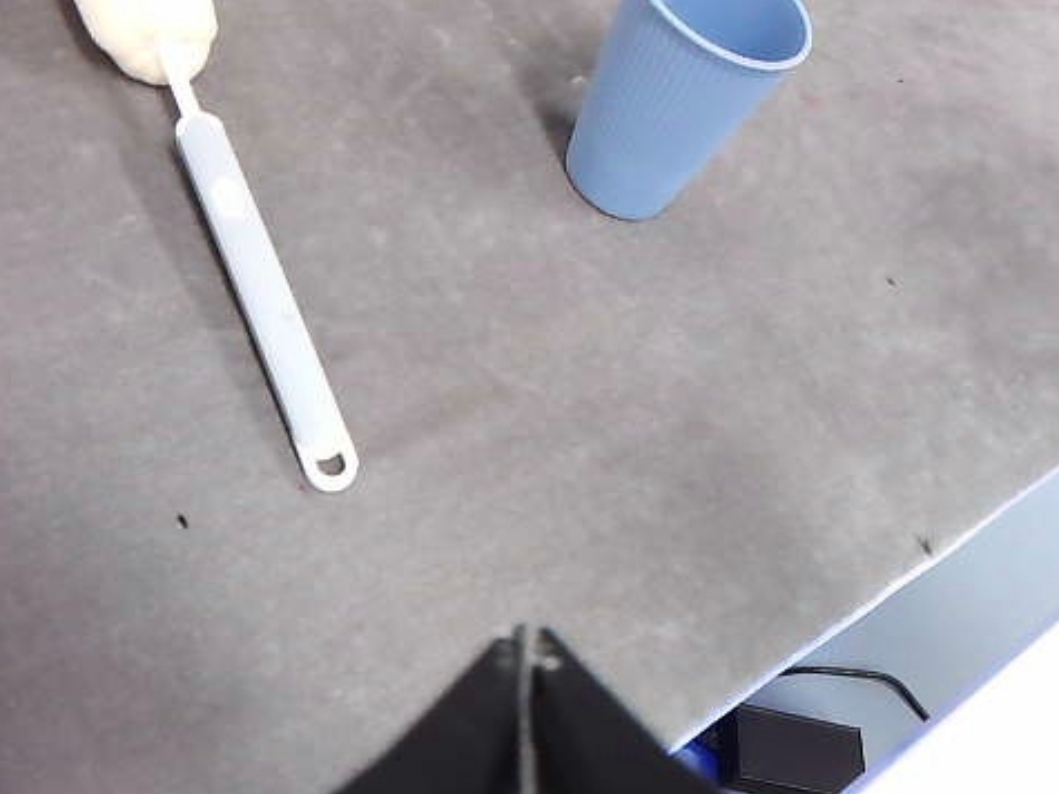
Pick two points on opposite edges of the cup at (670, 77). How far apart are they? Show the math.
Actual span ≈ 7.0 cm
Edge pixels: (599, 52), (755, 108)
Span in pixels = √((755 − 599)² + (108 − 52)²) = 166 px
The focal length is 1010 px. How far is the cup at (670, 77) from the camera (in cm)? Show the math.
Distance = focal length × actual span ÷ span in pixels = 1010 × 7.0 ÷ 166 = 42.6 cm
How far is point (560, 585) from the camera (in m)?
0.381
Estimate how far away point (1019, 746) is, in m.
0.422
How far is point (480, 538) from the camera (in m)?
0.379
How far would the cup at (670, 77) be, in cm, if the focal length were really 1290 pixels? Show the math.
Distance = focal length × actual span ÷ span in pixels = 1290 × 7.0 ÷ 166 = 54.4 cm
